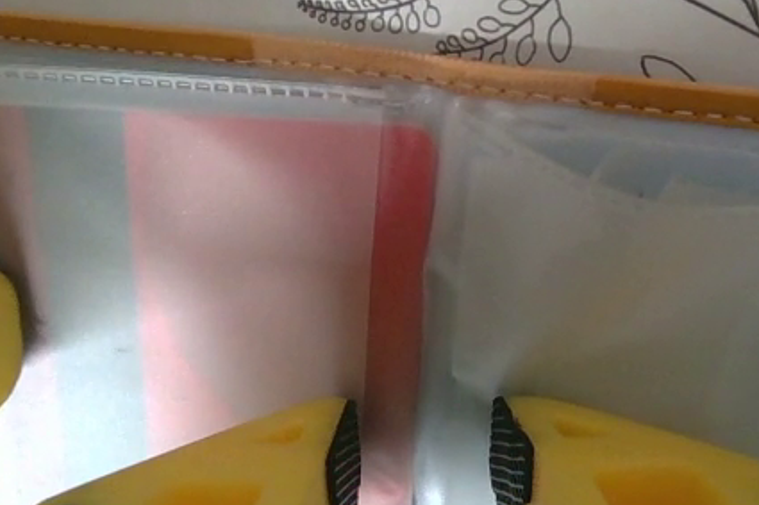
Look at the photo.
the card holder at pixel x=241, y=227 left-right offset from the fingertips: Left by 2.5 centimeters.
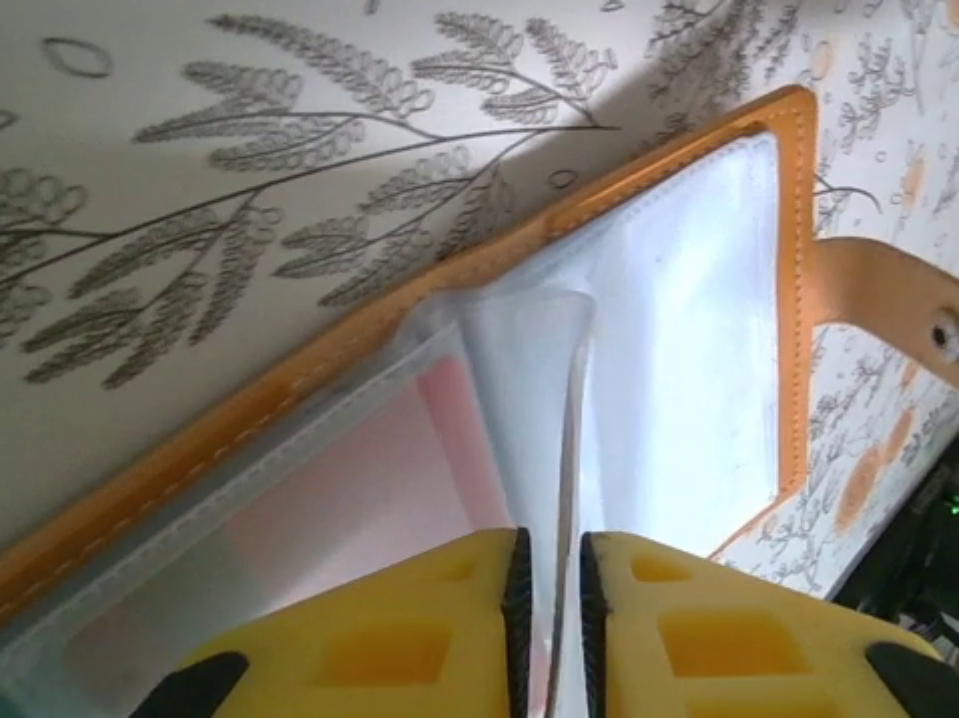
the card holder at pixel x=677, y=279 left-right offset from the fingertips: Right by 2.2 centimeters.
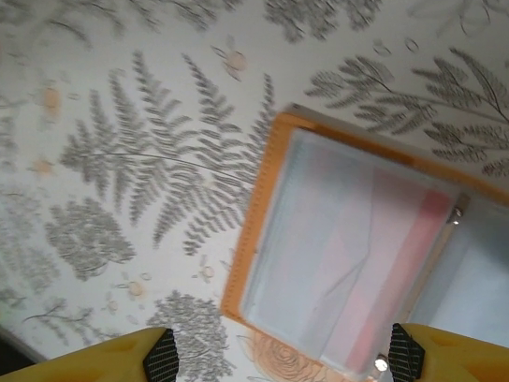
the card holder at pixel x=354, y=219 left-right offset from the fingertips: Right by 2.9 centimeters.
